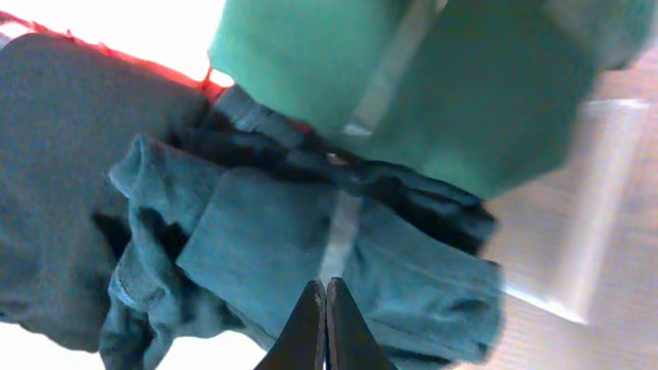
For point (501, 254) versus the dark garment at (308, 236), the deeper object is point (501, 254).
From the look of it, point (244, 195) is 14.7 cm from the camera.
The segment joining the green garment at (411, 83) and the dark garment at (308, 236) has a length of 8.5 cm.
The depth at point (362, 17) is 13.8 cm.
The green garment at (411, 83) has a depth from the camera of 15.5 cm.
